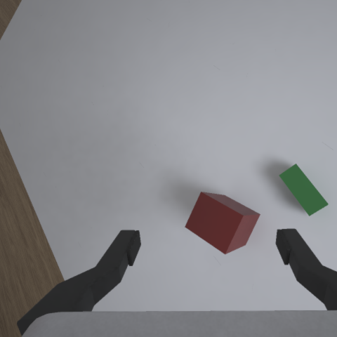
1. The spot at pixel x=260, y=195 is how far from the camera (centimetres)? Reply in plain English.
The spot at pixel x=260, y=195 sits 26.8 cm from the camera.
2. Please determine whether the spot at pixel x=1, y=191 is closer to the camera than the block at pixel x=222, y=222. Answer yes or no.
no
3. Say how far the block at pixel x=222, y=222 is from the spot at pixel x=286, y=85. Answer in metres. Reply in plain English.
The vector from the block at pixel x=222, y=222 to the spot at pixel x=286, y=85 has a length of 0.188 m.
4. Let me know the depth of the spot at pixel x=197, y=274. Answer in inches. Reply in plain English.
The depth of the spot at pixel x=197, y=274 is 11.9 in.
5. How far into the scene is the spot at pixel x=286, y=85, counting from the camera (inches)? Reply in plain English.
The spot at pixel x=286, y=85 has a depth from the camera of 10.6 in.
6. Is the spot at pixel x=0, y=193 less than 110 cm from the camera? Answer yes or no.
no
